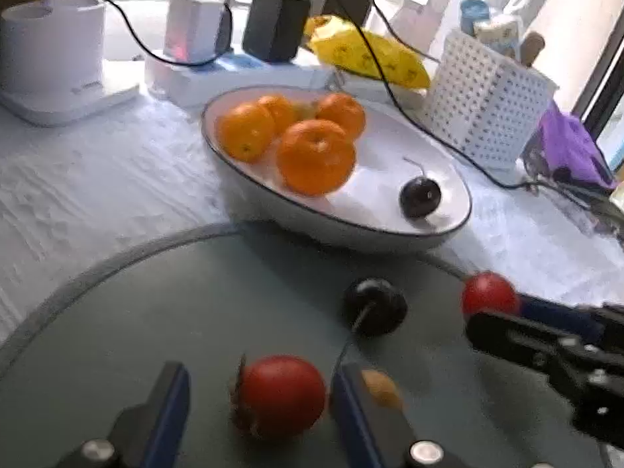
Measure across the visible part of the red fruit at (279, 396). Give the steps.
Physical span ≈ 2.7 cm
Endpoints: (279, 355), (279, 439)
Span in pixels = 439 - 355 = 84 px
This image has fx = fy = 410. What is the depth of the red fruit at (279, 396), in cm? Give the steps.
Depth = focal length · physical span / span in pixels = 410 · 2.7 / 84 = 13.2 cm
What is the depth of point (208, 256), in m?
0.189
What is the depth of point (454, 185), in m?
0.248
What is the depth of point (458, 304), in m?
0.208
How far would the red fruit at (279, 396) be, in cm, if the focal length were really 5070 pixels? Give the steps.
Depth = focal length · physical span / span in pixels = 5070 · 2.7 / 84 = 163.0 cm
